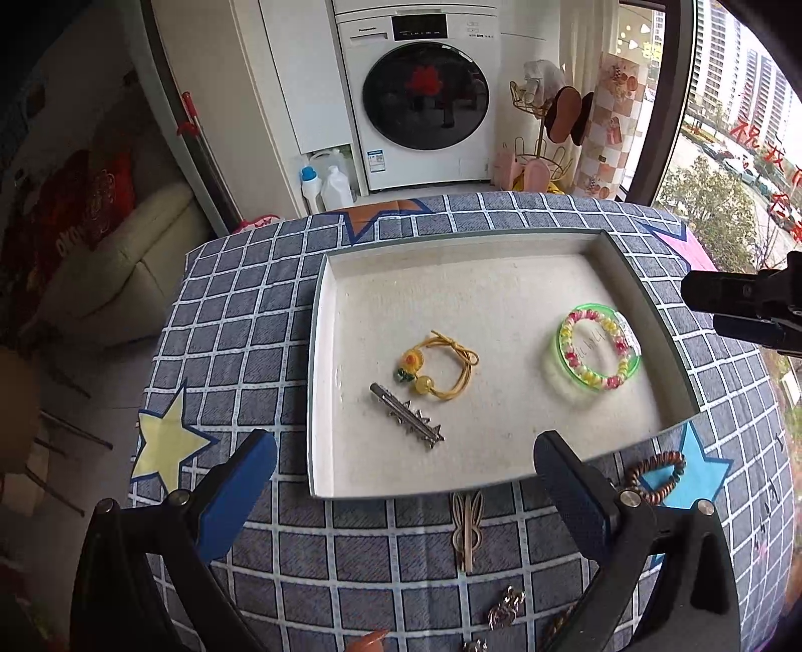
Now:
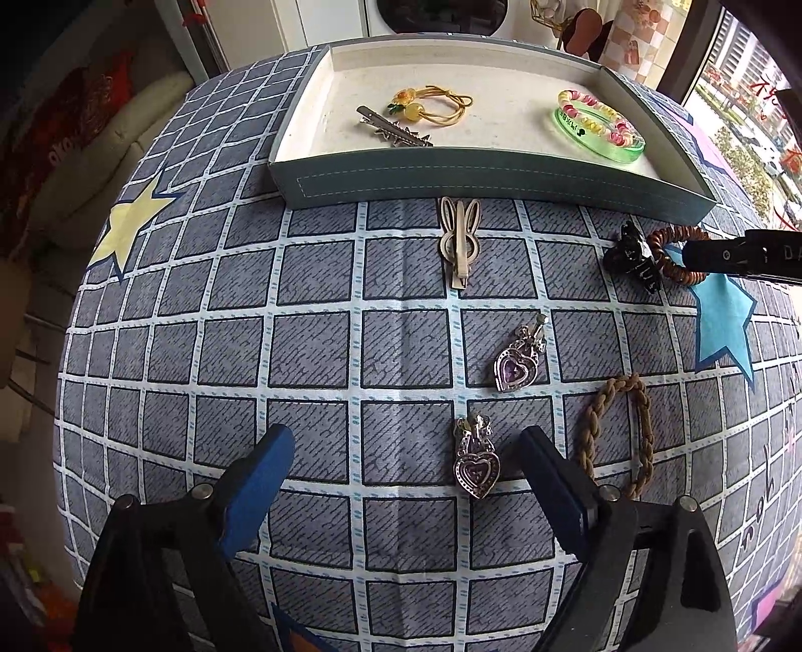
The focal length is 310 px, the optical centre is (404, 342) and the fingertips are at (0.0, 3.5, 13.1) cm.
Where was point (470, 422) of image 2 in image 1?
[473, 642]
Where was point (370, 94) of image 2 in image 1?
[377, 334]
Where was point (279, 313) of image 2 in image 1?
[341, 586]
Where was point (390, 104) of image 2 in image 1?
[400, 368]
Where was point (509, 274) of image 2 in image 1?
[502, 553]
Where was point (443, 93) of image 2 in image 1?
[449, 344]
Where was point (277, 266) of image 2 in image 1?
[331, 551]
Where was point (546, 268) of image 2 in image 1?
[531, 541]
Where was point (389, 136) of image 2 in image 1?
[403, 421]
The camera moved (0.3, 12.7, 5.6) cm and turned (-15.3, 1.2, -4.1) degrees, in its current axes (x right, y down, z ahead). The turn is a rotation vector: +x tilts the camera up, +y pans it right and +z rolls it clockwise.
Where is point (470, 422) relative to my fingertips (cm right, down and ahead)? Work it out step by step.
Same point in image 1: (473, 642)
Lens distortion: too large to triangulate
Depth ≈ 11.5 cm
Right of the camera = (x - centre x) · depth / focal length = (470 - 404) · 11.5 / 310 = 2.4 cm
Down from the camera = (y - centre y) · depth / focal length = (422 - 342) · 11.5 / 310 = 3.0 cm
From the fingertips = (right, down, depth) - fingertips = (2.4, 3.0, 11.5) - (0.0, 3.5, 13.1) = (2.4, -0.5, -1.6) cm
Between the fingers? maybe
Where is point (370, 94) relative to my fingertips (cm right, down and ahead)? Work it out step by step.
Same point in image 1: (377, 334)
Lens distortion: too large to triangulate
Depth ≈ 19.2 cm
Right of the camera ≈ -2.8 cm
Down from the camera ≈ -20.4 cm
From the fingertips = (right, down, depth) - fingertips = (-2.8, -20.4, 19.2) - (0.0, 3.5, 13.1) = (-2.8, -23.9, 6.1) cm
Between the fingers? no
